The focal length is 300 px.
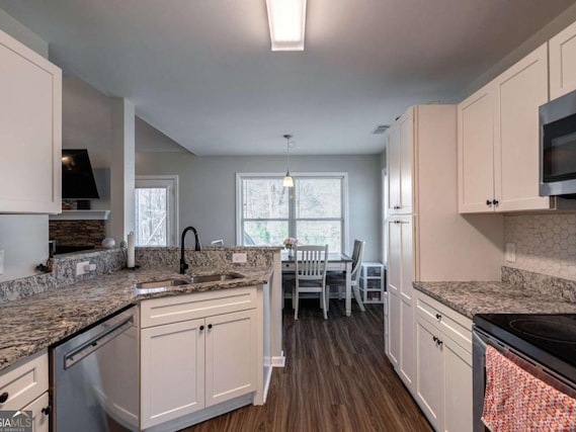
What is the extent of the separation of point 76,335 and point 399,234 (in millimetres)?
2054

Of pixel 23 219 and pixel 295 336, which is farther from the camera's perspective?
pixel 295 336

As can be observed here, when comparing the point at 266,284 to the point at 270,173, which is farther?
the point at 270,173

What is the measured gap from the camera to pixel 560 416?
0.86m

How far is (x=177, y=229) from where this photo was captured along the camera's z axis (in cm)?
516

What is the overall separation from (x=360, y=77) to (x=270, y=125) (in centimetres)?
146

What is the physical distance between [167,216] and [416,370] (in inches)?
177

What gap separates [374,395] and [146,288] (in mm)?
1815

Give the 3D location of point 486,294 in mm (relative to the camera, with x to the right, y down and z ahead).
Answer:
(1120, 445, 1654)

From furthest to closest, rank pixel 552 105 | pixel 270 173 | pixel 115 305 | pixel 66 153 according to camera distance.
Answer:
pixel 270 173, pixel 66 153, pixel 115 305, pixel 552 105

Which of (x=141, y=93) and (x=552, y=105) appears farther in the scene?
(x=141, y=93)

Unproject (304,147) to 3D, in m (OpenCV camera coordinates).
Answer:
(0.26, -1.08, 4.63)

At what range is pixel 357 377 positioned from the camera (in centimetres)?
243

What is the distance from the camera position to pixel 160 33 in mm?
1786

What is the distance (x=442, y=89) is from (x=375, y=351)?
2.50m

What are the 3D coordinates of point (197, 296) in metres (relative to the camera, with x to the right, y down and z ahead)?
(-0.55, 0.50, 1.82)

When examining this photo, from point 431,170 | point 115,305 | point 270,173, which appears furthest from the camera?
point 270,173

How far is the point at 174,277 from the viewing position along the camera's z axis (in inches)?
85.9

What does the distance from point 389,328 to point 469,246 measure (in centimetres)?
101

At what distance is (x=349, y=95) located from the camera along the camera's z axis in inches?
105

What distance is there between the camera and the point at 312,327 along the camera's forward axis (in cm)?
360

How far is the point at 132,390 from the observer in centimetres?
162

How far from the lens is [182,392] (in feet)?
5.84
